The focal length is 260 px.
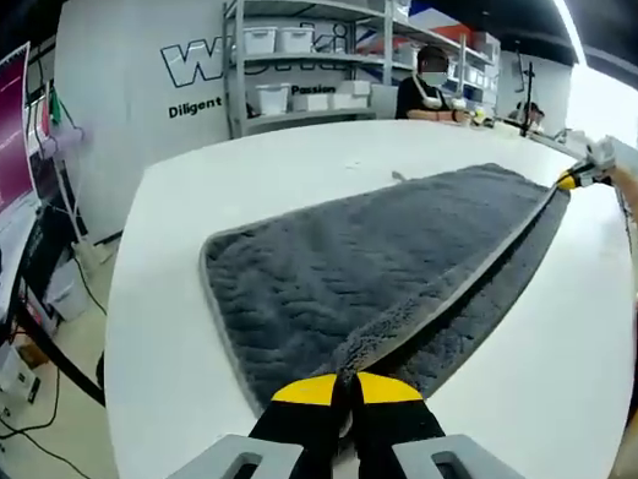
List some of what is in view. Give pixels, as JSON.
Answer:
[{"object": "white wall", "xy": [143, 41]}]

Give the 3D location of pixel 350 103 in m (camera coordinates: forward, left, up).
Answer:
(2.312, -0.283, 1.350)

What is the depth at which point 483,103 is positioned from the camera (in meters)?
3.680

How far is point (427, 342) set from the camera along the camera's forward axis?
15.9cm

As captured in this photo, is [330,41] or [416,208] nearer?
[416,208]

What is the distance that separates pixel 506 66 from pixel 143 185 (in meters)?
5.996

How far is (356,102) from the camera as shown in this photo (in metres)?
2.334

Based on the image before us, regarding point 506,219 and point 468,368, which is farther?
point 506,219

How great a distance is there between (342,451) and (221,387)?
93mm

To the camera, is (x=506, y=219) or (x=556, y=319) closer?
(x=556, y=319)

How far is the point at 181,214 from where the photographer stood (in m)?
0.389

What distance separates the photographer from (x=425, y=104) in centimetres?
145.5

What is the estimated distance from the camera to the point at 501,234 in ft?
0.872

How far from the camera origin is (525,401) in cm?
11.3

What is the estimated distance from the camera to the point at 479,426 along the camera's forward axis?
0.109 metres

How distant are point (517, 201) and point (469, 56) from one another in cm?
441.8

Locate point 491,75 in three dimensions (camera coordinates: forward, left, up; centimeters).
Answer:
(331.1, -305.5, 317.2)

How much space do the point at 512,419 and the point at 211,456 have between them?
18.0cm
